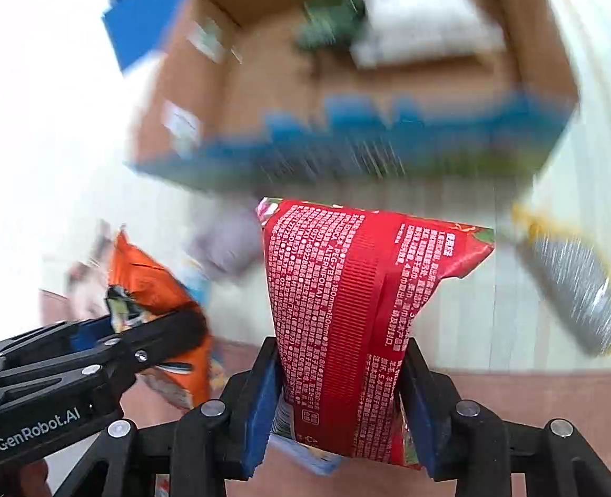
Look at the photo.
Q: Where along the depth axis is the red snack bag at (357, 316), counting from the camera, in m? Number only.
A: 0.089
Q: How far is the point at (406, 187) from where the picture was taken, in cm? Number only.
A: 27.5
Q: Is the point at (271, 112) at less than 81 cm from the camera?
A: Yes.
